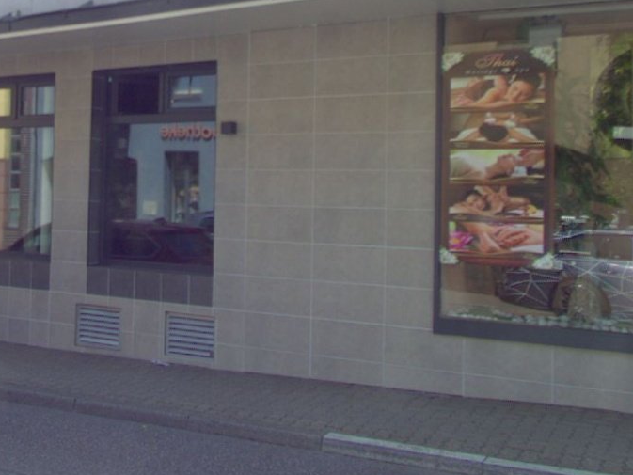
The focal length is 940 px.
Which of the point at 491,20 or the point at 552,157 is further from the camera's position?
the point at 491,20

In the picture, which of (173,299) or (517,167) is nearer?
(517,167)

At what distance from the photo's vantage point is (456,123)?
7.65 meters

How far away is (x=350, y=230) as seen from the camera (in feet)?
26.1

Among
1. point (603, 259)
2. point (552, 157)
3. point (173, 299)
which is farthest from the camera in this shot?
point (603, 259)

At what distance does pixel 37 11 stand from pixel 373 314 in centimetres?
452

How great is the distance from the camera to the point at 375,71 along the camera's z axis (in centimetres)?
787

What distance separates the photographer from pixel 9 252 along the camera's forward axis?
961 centimetres

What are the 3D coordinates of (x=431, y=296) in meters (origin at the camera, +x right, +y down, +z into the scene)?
(0.83, 0.44, 7.76)

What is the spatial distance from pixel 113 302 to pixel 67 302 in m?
0.55

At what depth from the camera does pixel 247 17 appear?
811 centimetres

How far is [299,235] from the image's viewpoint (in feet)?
26.7

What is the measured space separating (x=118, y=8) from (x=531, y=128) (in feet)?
10.6

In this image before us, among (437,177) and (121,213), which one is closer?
(437,177)

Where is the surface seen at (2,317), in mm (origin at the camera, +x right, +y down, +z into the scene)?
(-3225, 842, 9412)

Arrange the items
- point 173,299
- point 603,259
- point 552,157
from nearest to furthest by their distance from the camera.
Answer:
point 552,157 < point 173,299 < point 603,259

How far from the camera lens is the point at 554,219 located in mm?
7479

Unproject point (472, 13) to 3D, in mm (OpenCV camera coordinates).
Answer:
(1172, -1700, 7729)

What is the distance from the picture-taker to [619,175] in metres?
9.17

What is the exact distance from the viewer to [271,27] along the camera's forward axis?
8166 millimetres

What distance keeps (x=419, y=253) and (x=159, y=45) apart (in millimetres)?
2979

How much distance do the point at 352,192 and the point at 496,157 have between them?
112 cm

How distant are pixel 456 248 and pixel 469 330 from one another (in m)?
0.60
